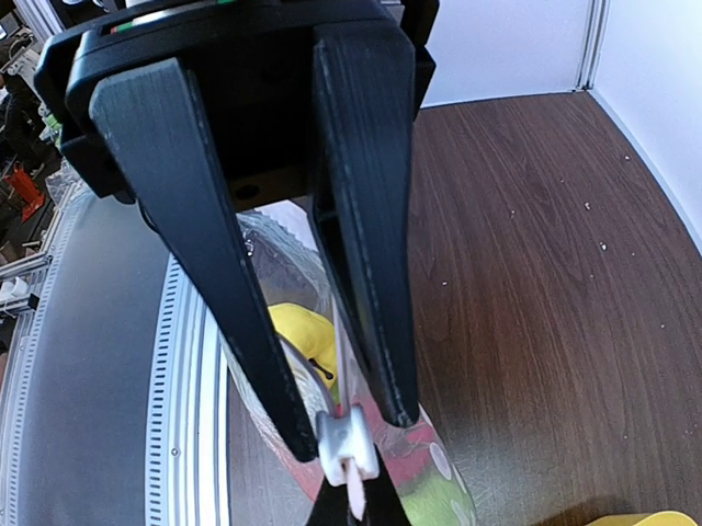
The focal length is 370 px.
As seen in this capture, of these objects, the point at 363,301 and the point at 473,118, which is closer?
the point at 363,301

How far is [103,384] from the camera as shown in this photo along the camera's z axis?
46.0cm

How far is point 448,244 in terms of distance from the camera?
0.484 meters

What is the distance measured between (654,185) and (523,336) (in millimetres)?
371

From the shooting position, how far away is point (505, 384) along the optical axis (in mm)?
377

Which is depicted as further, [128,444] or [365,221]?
[128,444]

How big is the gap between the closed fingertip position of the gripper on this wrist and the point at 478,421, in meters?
0.322

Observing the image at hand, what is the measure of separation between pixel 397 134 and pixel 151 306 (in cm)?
56.9

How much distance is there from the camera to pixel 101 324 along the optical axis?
521mm

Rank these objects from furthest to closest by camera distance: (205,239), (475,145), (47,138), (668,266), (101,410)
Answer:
1. (47,138)
2. (475,145)
3. (101,410)
4. (668,266)
5. (205,239)

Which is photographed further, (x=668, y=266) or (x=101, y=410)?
(x=101, y=410)

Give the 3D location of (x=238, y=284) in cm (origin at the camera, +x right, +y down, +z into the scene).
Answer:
(-1.8, 0.4, 5.6)

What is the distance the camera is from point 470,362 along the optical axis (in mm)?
398

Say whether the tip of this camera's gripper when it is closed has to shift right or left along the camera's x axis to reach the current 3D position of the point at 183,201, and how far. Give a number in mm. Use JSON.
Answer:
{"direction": "left", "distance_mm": 29}

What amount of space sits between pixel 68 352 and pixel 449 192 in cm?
69.3

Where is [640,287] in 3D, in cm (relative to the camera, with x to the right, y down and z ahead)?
(37.6, 3.6, 39.4)

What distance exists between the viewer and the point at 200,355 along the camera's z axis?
46.1 centimetres

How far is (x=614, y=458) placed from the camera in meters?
0.301

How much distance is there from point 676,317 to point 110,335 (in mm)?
835

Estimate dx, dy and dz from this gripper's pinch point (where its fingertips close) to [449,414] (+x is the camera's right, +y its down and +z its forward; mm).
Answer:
(99, 113, 280)

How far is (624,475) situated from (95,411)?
2.319 ft

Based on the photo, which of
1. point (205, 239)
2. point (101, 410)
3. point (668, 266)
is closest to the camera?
point (205, 239)

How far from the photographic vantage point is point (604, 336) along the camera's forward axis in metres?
0.376

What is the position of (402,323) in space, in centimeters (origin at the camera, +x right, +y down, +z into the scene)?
(0.8, 1.1, 6.3)

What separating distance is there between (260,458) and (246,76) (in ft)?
1.374

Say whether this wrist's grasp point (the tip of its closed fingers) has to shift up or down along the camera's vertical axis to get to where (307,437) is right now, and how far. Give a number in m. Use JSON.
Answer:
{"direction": "up", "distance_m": 0.023}

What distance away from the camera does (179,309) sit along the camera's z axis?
0.506 meters
